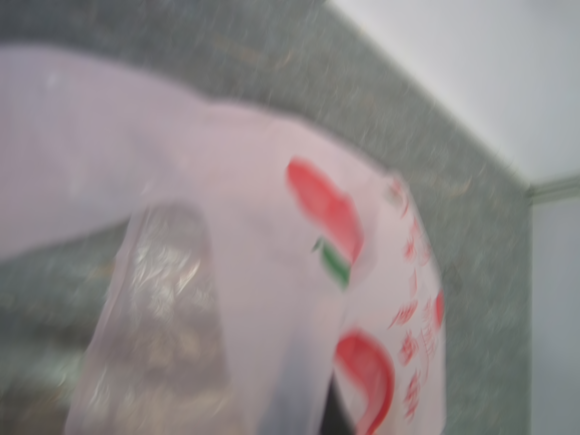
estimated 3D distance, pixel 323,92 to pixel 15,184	33.8 cm
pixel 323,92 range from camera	35.2 cm
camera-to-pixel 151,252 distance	23.4 cm
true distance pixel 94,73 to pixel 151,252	17.3 cm
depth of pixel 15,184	20.8 cm
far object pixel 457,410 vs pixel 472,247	Pixel 472,247
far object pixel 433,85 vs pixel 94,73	Pixel 433,85
